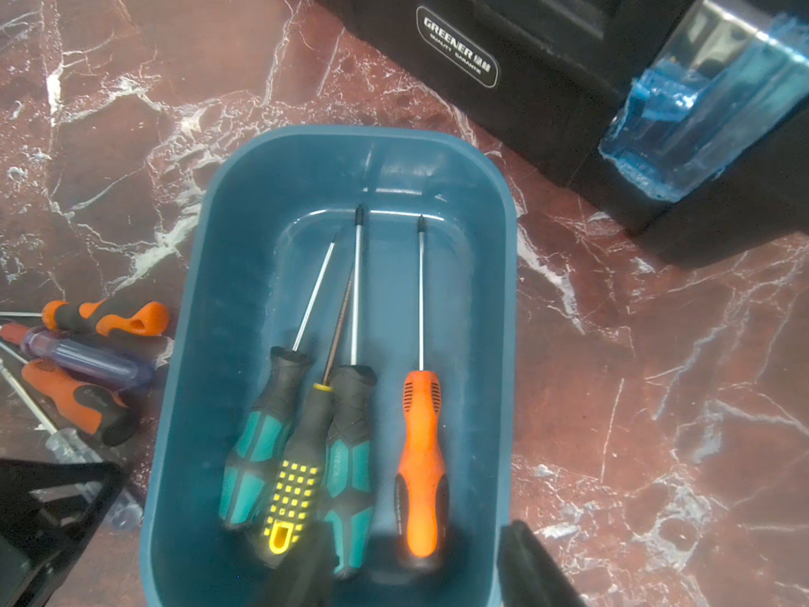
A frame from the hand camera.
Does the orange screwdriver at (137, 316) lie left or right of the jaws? My answer: left.
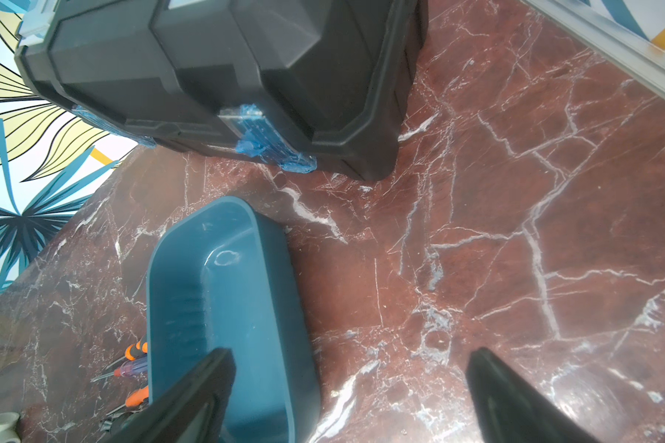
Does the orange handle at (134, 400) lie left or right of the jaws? My answer: left.
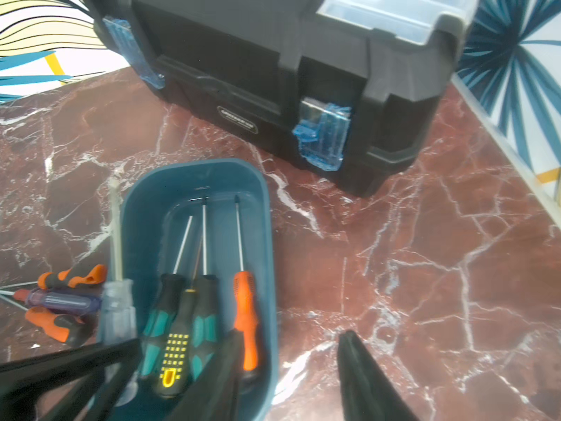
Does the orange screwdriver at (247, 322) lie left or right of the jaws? My answer: left.
